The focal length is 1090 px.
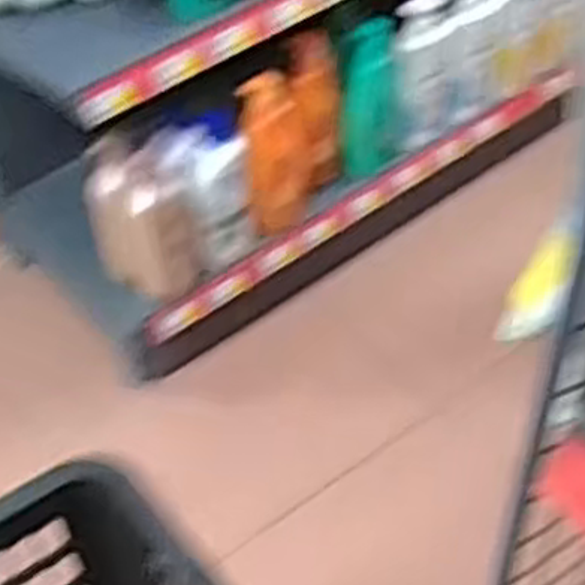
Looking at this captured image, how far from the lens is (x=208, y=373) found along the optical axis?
5.594 feet

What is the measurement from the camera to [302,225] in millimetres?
1743

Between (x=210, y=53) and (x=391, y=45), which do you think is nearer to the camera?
(x=210, y=53)

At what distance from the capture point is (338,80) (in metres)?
1.694

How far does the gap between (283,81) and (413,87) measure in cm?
27.0

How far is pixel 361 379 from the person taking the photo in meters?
1.772

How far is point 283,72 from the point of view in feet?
5.347

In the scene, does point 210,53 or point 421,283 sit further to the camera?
point 421,283

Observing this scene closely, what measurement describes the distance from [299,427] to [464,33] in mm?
668

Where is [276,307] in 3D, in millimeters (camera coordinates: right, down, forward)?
(-25, 25, 1735)

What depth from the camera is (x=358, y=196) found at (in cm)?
178.0

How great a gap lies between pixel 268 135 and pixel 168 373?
38.7 cm

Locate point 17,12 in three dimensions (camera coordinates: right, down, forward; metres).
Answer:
(-0.359, -0.362, 1.500)

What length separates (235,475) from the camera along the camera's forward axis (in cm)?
169.4

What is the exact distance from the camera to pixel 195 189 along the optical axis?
1.556 metres

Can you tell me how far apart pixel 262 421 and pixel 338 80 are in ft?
1.761

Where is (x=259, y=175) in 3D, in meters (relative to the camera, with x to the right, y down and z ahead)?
(-0.047, -0.167, 1.620)

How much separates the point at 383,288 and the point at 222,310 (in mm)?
288

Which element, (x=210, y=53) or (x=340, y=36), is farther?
(x=340, y=36)

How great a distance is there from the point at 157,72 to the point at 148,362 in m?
0.441

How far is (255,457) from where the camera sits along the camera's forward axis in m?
1.709
